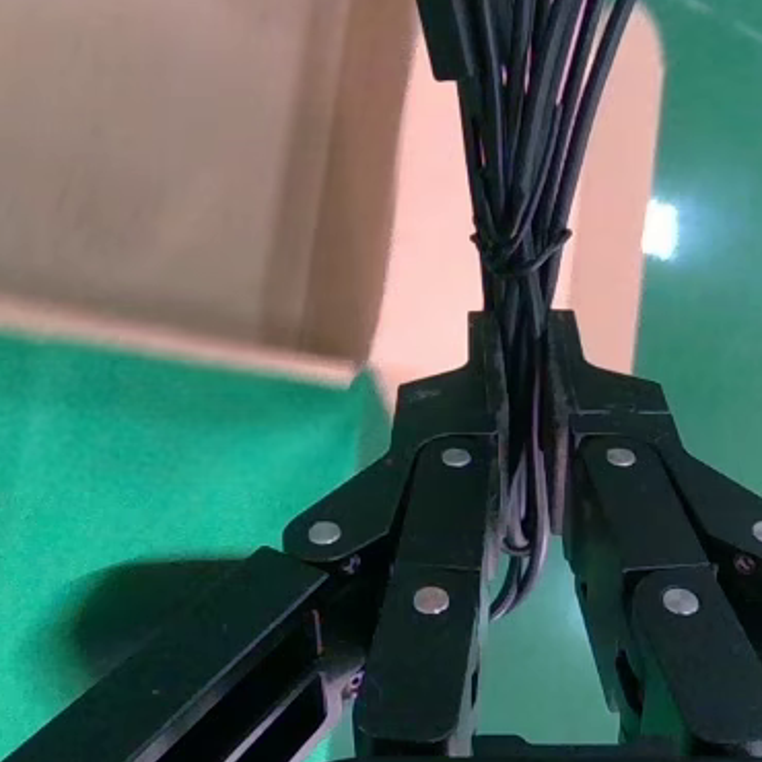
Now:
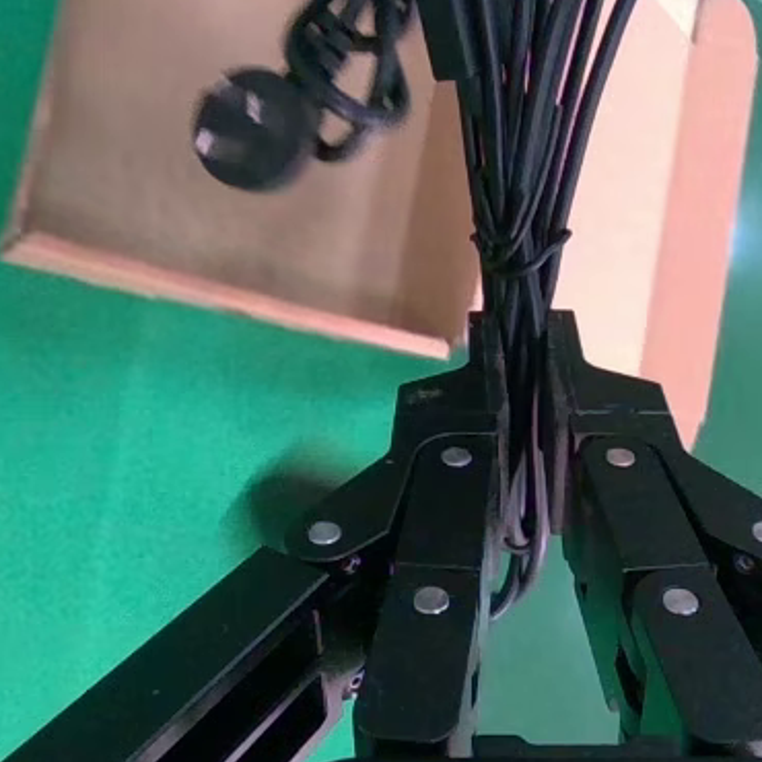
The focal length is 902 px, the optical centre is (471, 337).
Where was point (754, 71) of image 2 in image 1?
[662, 71]
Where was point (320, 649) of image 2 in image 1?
on the gripper
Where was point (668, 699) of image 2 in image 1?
on the gripper
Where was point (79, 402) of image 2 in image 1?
out of view
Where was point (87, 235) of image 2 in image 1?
out of view
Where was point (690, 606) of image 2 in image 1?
on the gripper
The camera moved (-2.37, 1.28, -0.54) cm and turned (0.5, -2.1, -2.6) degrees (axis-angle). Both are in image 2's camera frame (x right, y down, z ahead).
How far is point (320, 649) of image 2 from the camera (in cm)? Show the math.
Match in image 1: it moves with the camera, so can't triangulate
Estimated depth ~ 9.6 cm
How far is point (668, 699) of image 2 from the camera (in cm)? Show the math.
Match in image 1: it moves with the camera, so can't triangulate
Estimated depth ~ 7.9 cm
